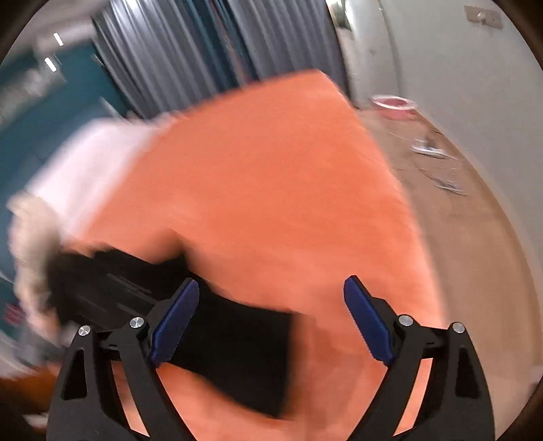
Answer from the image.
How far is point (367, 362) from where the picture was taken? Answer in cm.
~14.9 cm

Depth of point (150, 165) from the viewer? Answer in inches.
~30.0 in

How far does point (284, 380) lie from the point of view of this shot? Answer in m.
~0.164 m

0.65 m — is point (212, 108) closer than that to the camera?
No

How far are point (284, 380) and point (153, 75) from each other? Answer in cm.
~271.7 cm

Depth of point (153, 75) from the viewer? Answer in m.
~1.669 m

